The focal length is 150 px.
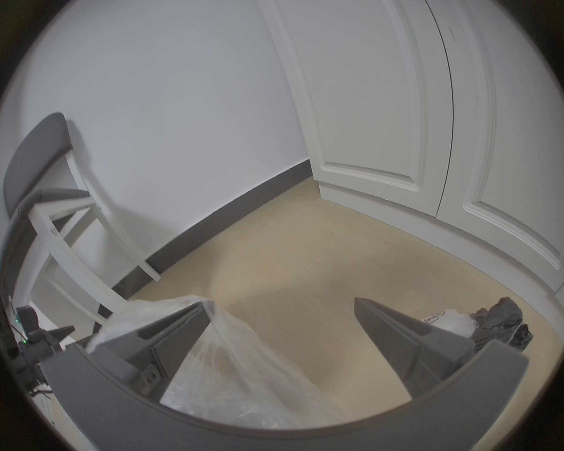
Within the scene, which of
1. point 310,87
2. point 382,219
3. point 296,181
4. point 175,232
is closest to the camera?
point 310,87

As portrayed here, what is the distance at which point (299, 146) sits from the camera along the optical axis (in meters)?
0.686

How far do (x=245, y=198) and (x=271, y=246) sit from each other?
0.909 ft

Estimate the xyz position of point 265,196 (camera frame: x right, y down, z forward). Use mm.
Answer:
(-77, -136, 686)

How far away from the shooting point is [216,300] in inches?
14.51

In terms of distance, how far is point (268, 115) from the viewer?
549 mm

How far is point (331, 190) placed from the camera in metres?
0.517

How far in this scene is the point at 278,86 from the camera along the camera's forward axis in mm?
506

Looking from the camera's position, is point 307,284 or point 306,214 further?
point 306,214

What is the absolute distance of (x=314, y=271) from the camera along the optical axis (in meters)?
0.357

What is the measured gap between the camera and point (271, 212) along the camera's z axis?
62.6cm

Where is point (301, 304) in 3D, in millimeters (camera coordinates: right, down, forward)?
(41, 168, 303)

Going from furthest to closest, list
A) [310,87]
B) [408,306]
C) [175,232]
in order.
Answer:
[175,232] → [310,87] → [408,306]

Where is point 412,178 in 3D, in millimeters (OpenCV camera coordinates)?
(275, -101, 250)

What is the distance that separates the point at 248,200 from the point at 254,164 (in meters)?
0.154

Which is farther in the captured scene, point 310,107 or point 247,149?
point 247,149

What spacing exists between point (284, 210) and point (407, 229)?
43.4 centimetres

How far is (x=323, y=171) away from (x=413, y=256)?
358 mm

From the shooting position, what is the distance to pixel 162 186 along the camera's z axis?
0.441 metres

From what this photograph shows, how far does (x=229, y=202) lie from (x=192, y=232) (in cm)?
19.9

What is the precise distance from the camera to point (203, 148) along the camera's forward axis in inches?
18.63

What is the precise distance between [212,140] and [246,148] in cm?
13.4

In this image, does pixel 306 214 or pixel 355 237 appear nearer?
pixel 355 237
